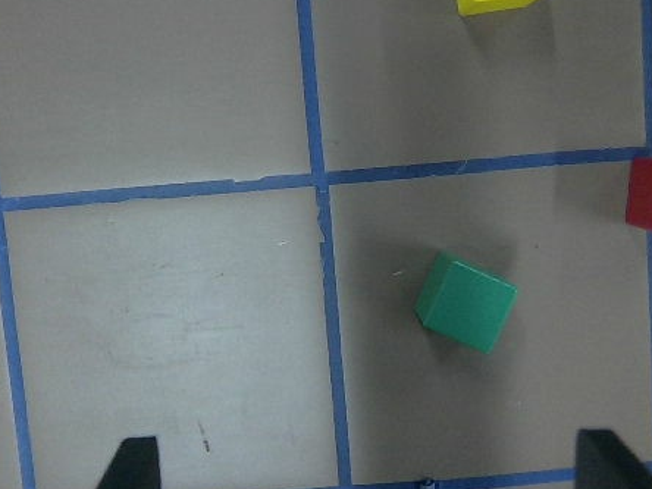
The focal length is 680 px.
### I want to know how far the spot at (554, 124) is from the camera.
49.2 centimeters.

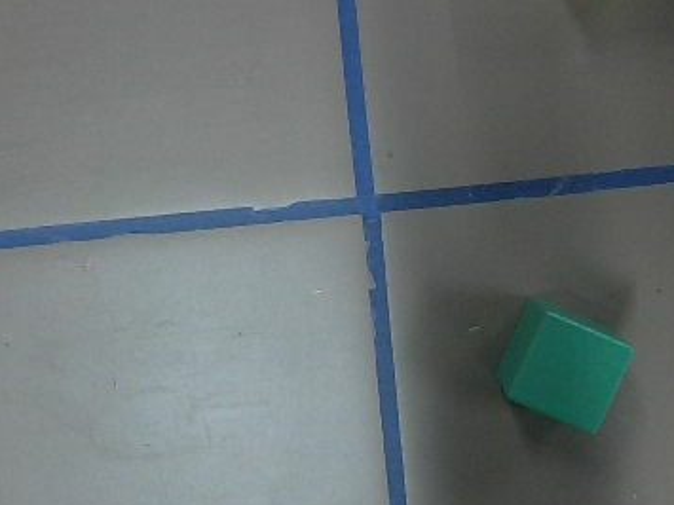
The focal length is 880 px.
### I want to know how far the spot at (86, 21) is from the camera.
47.6 centimeters.

